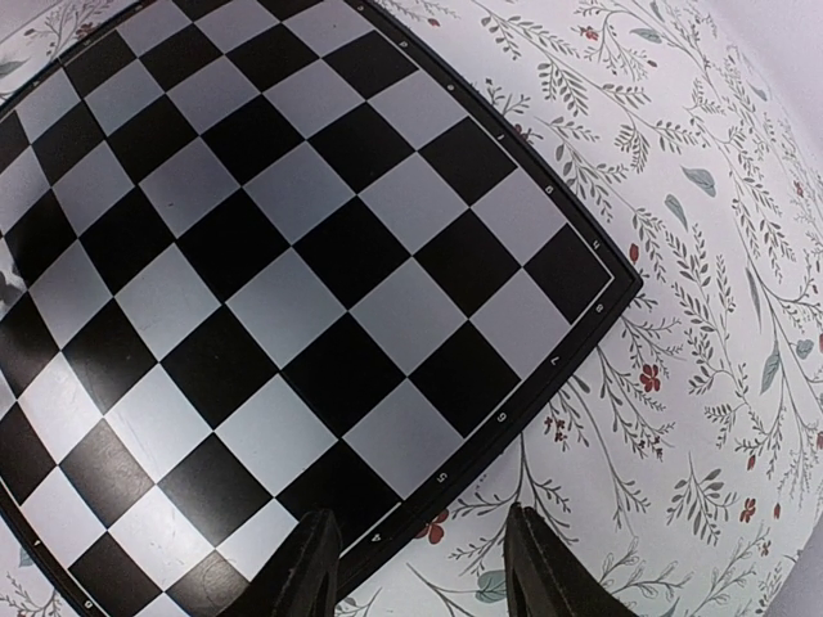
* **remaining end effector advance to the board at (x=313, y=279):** 0.081 m
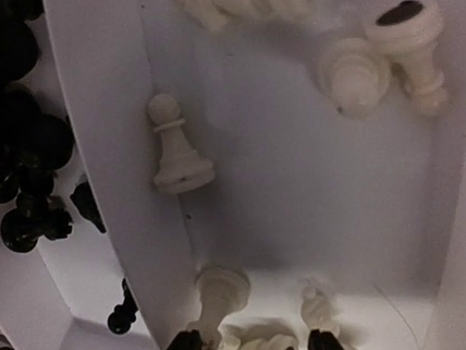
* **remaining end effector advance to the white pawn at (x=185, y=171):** 0.020 m
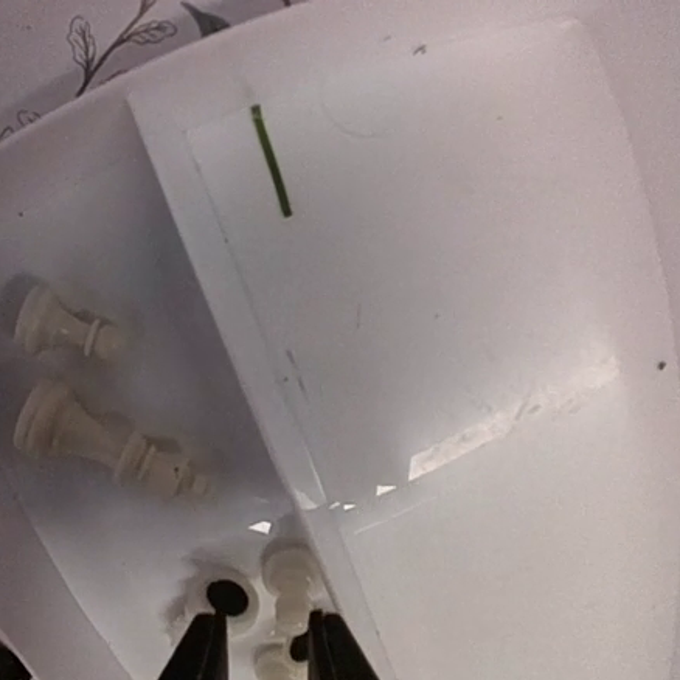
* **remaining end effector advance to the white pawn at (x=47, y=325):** 0.039 m
